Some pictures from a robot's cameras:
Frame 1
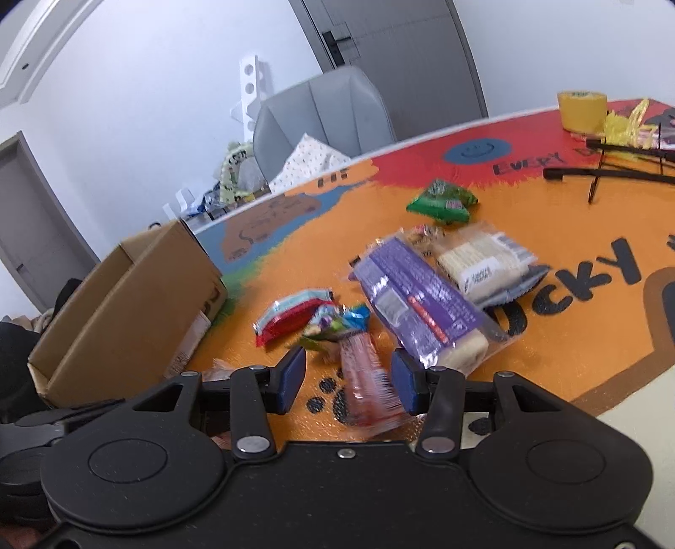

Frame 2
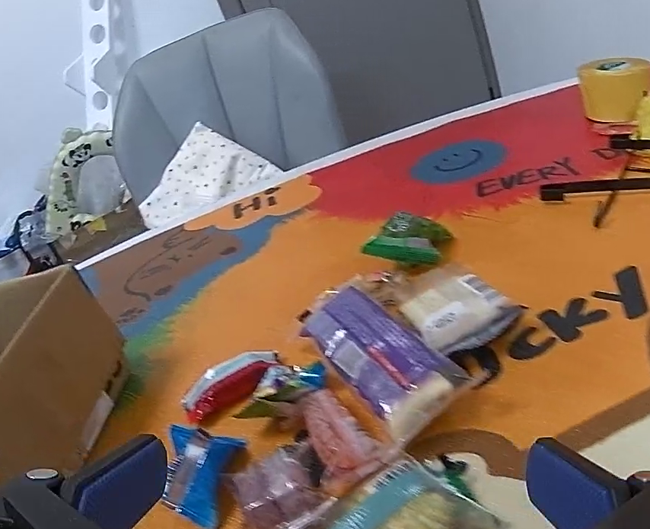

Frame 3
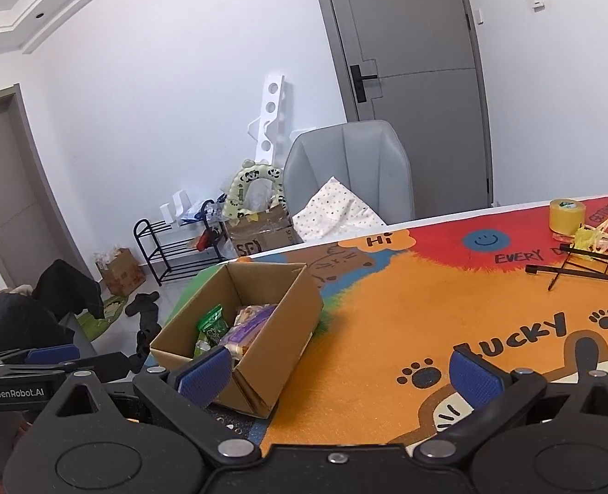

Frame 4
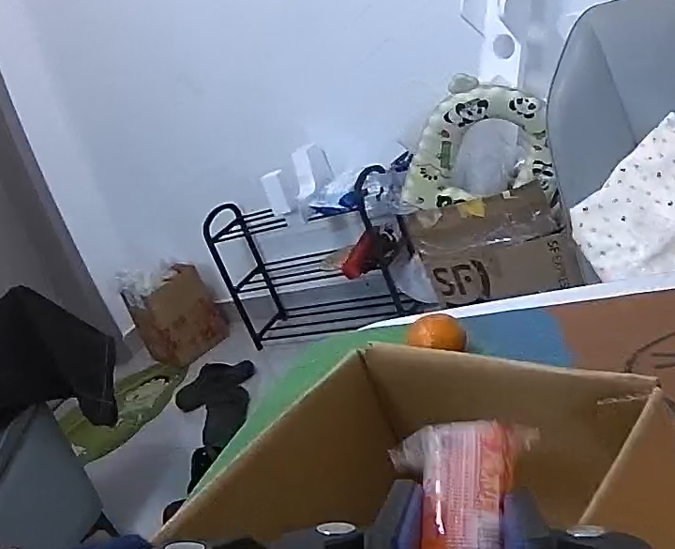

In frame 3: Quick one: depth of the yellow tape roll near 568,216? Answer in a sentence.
The distance from the camera to the yellow tape roll near 568,216 is 52 cm.
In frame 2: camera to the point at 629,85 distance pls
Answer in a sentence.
The camera is separated from the point at 629,85 by 48 cm.
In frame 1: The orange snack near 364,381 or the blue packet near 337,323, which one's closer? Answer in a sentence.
Between the blue packet near 337,323 and the orange snack near 364,381, the one that comes first in depth is the orange snack.
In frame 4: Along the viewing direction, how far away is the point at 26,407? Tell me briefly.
The depth of the point at 26,407 is 153 cm.
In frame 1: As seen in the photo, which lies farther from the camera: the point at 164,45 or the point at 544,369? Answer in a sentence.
Between the point at 164,45 and the point at 544,369, the greater distance from the camera belongs to the point at 164,45.
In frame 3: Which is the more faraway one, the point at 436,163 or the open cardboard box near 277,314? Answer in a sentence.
Between the point at 436,163 and the open cardboard box near 277,314, the object deeper in the scene is the point at 436,163.
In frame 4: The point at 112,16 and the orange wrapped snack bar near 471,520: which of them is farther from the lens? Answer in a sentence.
Comparing the point at 112,16 with the orange wrapped snack bar near 471,520, the object at greater depth is the point at 112,16.
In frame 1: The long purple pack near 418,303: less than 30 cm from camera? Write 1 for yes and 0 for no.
1
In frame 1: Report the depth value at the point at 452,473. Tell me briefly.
The point at 452,473 is at a depth of 5 cm.
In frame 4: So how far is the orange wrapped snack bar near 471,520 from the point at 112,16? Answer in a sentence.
In the real scene, the orange wrapped snack bar near 471,520 and the point at 112,16 are separated by 257 cm, point to point.
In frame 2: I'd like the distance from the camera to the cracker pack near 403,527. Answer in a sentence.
From where the picture was taken, the cracker pack near 403,527 is about 22 cm away.
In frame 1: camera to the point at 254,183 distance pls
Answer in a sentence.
The camera's distance to the point at 254,183 comes out to 168 cm.
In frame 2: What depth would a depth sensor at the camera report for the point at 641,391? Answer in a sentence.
Along the camera's viewing axis, the point at 641,391 is 26 cm out.
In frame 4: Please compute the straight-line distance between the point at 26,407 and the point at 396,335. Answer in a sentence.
The 3D distance between the point at 26,407 and the point at 396,335 comes to 127 cm.
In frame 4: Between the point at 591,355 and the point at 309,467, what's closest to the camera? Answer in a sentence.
Of the point at 591,355 and the point at 309,467, the shallower in depth is the point at 309,467.
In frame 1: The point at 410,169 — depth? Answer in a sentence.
Relative to the camera, the point at 410,169 sits at a depth of 39 cm.
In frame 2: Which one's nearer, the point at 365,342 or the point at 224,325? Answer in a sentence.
When the point at 365,342 and the point at 224,325 are compared by distance to the camera, the closer is the point at 365,342.
